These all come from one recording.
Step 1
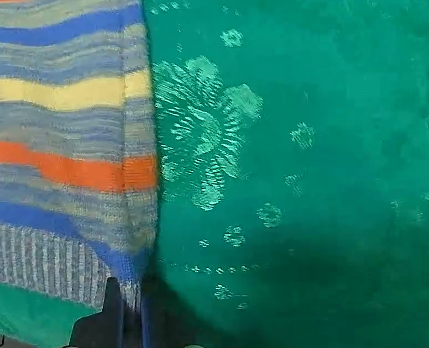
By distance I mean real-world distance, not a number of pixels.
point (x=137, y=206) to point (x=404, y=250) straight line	10 centimeters
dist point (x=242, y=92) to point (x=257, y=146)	2 centimeters
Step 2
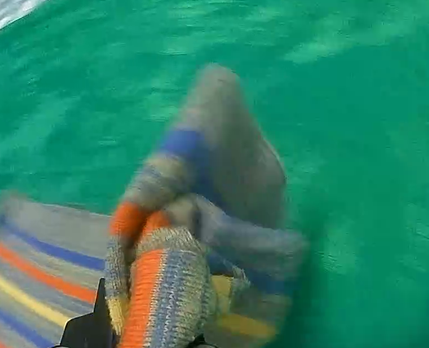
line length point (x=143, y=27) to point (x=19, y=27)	54 centimeters
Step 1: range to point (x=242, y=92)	11 centimeters
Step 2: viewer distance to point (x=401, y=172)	20 centimeters
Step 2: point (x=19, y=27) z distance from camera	74 centimeters
